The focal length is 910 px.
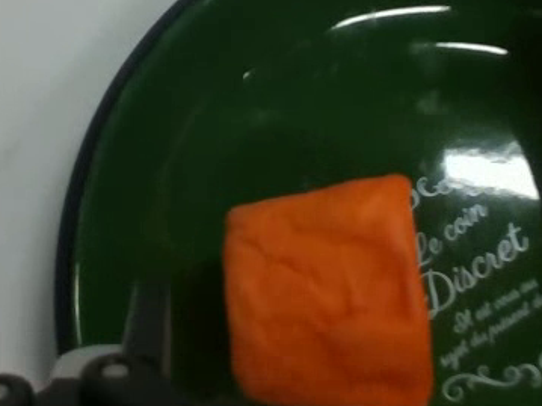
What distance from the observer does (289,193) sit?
0.270 metres

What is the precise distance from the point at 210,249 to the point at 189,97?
0.045m

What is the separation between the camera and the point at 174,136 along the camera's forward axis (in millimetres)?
266

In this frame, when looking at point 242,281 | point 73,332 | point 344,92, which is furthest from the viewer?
point 344,92

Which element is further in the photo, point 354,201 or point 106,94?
point 106,94

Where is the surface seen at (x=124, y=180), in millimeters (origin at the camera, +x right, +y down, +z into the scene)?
(-42, -6, 259)

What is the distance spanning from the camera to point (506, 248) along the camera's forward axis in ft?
0.879

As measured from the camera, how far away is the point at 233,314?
0.214 m

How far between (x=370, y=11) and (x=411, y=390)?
0.123 meters

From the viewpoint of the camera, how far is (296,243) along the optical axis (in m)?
0.214

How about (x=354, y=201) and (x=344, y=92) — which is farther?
(x=344, y=92)

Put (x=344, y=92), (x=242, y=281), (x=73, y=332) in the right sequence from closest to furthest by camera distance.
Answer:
(x=242, y=281)
(x=73, y=332)
(x=344, y=92)

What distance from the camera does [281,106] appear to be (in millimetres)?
276

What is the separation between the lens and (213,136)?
27.1 centimetres

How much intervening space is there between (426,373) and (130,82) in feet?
0.373

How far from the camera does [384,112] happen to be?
27.7 centimetres

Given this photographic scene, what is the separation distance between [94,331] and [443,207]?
10.6cm

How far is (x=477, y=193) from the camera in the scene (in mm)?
272

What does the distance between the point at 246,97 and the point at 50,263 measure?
0.077 metres

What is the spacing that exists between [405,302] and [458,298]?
61 mm

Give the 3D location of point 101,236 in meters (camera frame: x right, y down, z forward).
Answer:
(-0.047, 0.009, 0.254)

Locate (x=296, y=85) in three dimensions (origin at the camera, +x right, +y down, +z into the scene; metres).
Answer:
(0.008, -0.036, 0.277)

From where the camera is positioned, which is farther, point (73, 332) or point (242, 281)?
point (73, 332)
